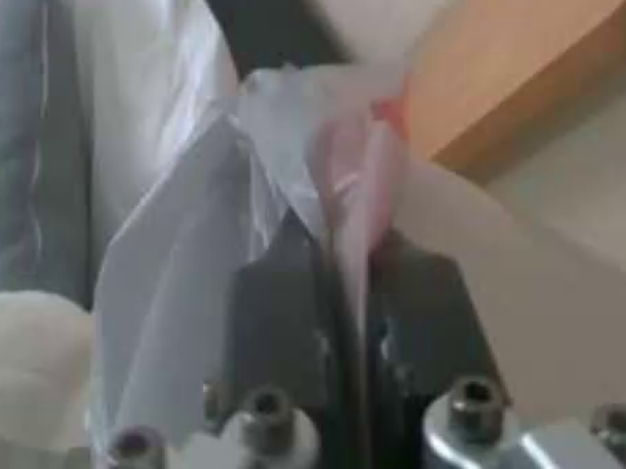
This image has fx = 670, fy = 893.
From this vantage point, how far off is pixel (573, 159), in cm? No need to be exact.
34 cm
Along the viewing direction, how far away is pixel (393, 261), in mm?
123 mm
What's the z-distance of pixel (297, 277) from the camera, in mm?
118 mm
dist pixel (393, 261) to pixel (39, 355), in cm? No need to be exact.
31 cm
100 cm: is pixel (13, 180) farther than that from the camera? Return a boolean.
false
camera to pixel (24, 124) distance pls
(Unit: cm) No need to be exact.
65 cm
